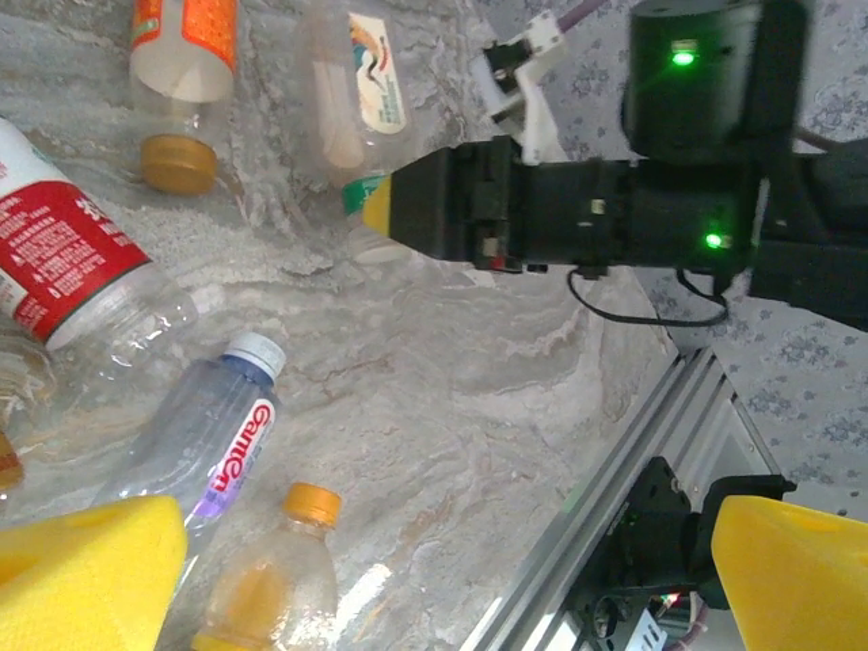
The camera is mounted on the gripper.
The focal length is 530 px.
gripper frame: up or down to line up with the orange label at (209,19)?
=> up
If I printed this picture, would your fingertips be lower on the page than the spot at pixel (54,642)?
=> no
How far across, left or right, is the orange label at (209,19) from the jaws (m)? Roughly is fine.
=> left by 0.14 m
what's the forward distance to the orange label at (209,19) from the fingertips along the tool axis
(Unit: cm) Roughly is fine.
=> roughly 29 cm
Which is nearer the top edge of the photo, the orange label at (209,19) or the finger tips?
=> the orange label at (209,19)
